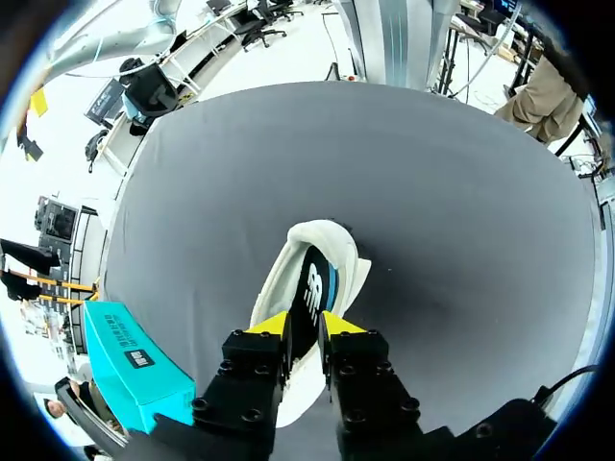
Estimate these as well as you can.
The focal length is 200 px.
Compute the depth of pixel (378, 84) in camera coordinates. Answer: That's 30.2 centimetres.
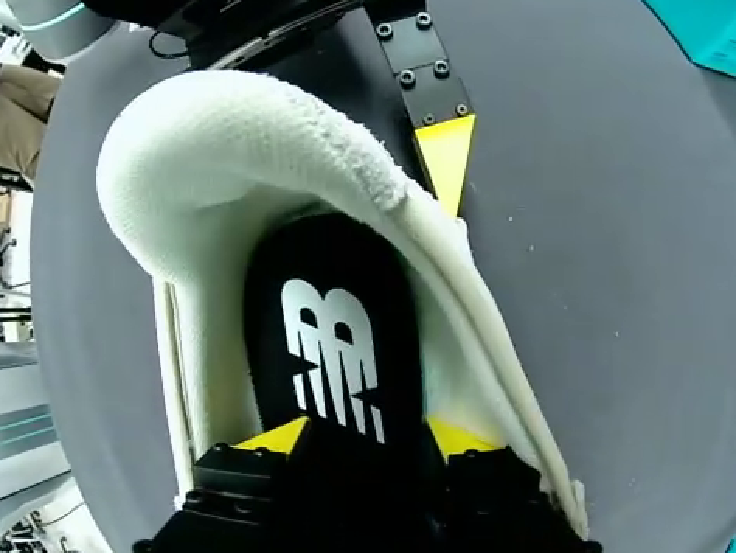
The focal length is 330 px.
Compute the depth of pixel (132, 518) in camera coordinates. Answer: That's 16.9 centimetres.
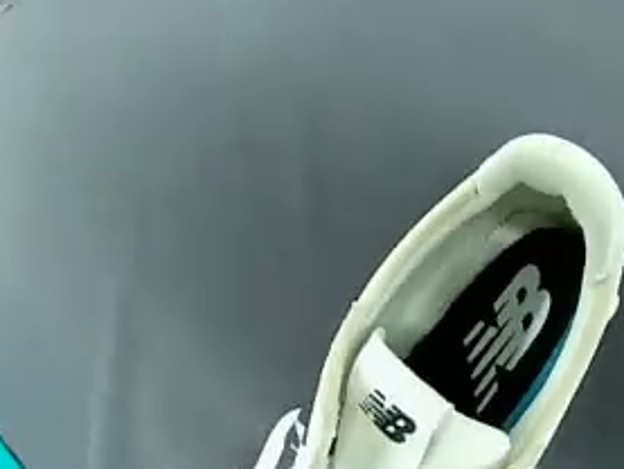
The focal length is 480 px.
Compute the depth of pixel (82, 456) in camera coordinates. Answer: That's 29.2 centimetres.
